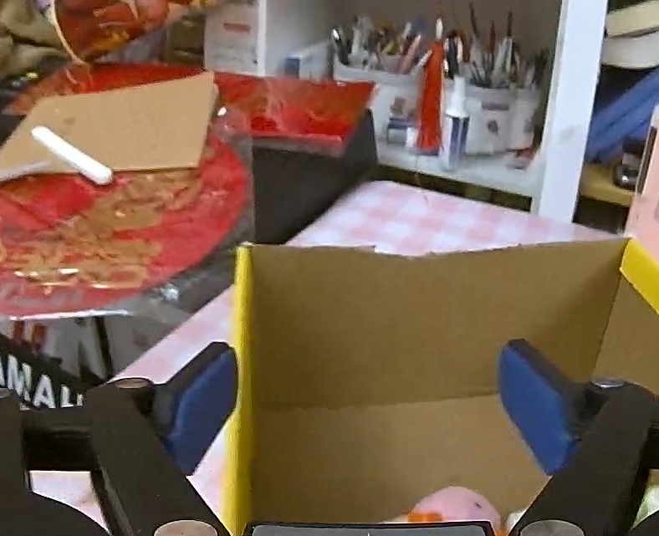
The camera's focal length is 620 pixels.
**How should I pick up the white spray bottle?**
Grip it gently around the body and keep it upright, without pressing the top.

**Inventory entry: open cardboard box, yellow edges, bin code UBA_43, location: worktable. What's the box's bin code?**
UBA_43

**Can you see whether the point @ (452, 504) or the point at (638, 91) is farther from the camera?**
The point at (638, 91) is farther.

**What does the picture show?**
A gripper with blue pads is over an open cardboard box on a pink checkered cloth, with red decorations and shelves of pens and other supplies behind it.

